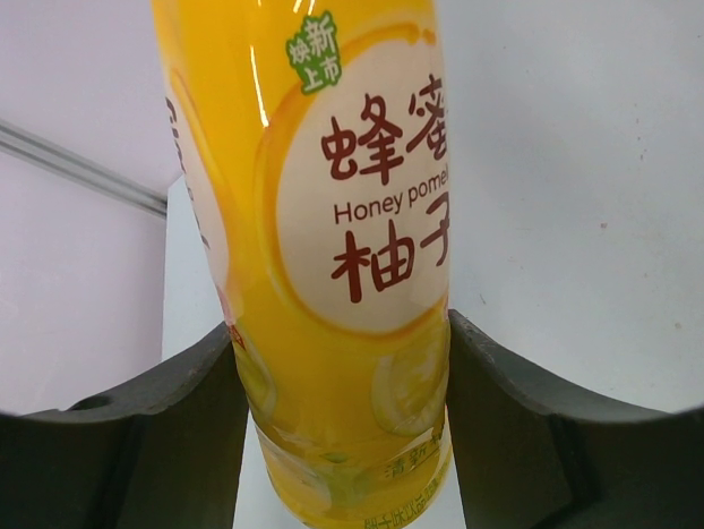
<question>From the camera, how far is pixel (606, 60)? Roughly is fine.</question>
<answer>I'd estimate 14 inches.</answer>
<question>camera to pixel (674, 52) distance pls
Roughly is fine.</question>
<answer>I'd say 13 inches.</answer>
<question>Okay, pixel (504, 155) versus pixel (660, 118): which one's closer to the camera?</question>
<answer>Pixel (660, 118).</answer>
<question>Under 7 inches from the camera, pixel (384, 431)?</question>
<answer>yes</answer>
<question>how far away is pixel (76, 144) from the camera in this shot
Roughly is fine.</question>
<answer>Somewhere near 28 inches.</answer>
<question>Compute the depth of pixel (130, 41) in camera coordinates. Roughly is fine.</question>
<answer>Looks like 23 inches.</answer>
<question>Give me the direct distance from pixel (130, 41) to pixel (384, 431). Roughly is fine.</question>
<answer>Just about 26 inches.</answer>
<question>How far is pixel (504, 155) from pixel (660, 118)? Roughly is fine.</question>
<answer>I get 5 inches.</answer>
